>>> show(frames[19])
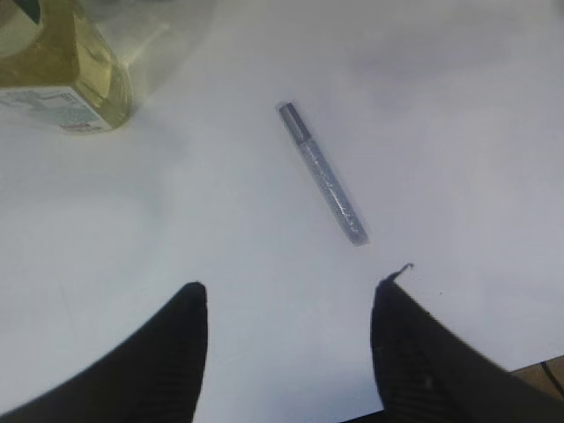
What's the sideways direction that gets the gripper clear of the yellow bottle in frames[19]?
right

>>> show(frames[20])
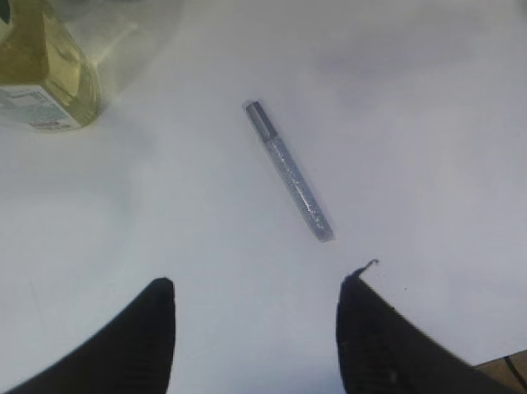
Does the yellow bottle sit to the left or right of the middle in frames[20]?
left

